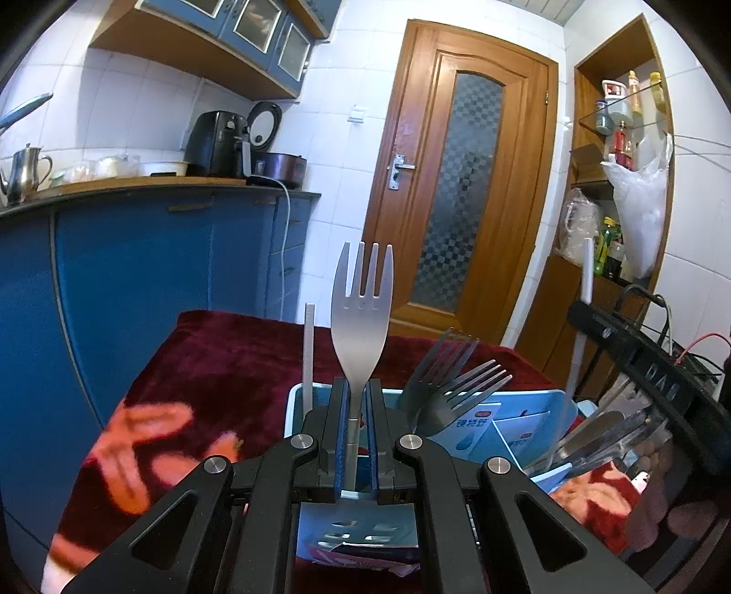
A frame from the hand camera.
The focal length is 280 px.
camera to the white stick at pixel column 309, row 357 distance pls
Give it in cm. Leave out the unit.
12.6
distance camera the light-blue divided organizer box at pixel column 507, row 418
Give it in cm. Leave out the unit.
16.5
Out of the silver fork at pixel column 361, row 315 and the spot at column 246, row 85, which one is the farther away?
spot at column 246, row 85
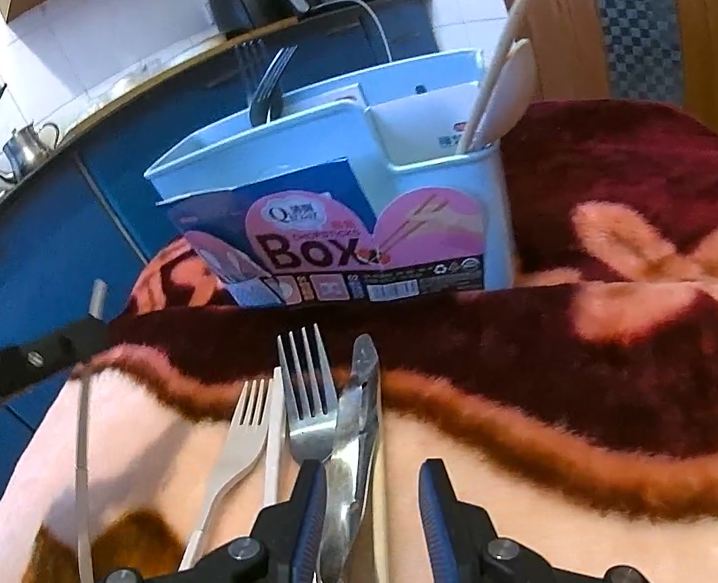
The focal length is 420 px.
camera to the white plastic fork at pixel column 241, row 431 distance pls
Give it in cm. Leave out the unit.
18.5
distance camera the box at pixel column 434, row 167
Give it in cm. Leave out the unit.
16.9
Out of the white chopstick at pixel column 273, row 472 and the metal fork at pixel column 307, row 398, which one is the farther away?
metal fork
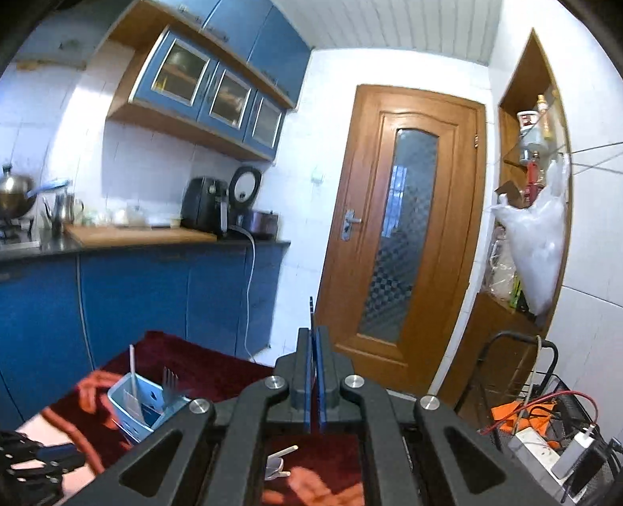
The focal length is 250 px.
camera to the spot at column 444, row 336 distance pls
Give it in cm. Leave out the unit.
122.1
distance camera the spot at column 501, row 365
Give it in cm. Leave out the unit.
57.9
Out of the spot at column 290, row 105 and the spot at column 433, row 361, which one is the farther away?
spot at column 290, row 105
